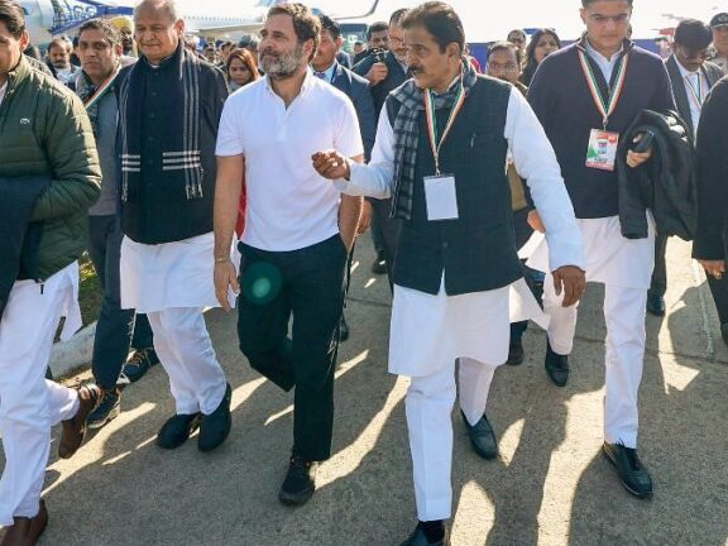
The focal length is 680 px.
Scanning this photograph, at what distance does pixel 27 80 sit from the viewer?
9.34ft

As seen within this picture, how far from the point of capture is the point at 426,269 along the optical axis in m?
2.66

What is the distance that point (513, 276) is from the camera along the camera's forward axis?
8.95ft

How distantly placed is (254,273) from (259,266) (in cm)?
4

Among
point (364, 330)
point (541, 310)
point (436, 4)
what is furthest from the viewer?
point (364, 330)

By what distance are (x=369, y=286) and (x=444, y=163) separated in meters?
3.52

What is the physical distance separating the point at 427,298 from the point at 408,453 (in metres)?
1.09

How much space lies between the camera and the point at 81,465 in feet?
11.6

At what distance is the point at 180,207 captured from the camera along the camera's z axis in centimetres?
350

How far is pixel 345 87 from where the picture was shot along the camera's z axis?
4689 mm

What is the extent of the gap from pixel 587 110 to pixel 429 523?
2083 millimetres

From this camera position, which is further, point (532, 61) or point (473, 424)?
point (532, 61)

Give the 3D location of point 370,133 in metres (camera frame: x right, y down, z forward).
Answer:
(0.05, -0.95, 4.57)

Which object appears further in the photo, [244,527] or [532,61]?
[532,61]

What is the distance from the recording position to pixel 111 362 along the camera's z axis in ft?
13.0

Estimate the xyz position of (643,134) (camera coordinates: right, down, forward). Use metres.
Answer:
(1.31, -0.65, 3.08)

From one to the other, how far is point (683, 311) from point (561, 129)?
2465mm

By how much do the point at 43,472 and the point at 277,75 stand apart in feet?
6.28

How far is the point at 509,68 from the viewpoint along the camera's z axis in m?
5.48

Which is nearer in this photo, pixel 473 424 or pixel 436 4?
pixel 436 4

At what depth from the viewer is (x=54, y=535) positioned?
3.01 meters

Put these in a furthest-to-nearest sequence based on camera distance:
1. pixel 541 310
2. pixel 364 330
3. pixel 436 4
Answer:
pixel 364 330 > pixel 541 310 > pixel 436 4

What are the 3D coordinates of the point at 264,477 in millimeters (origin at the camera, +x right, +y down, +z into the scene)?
(-465, 966, 3328)
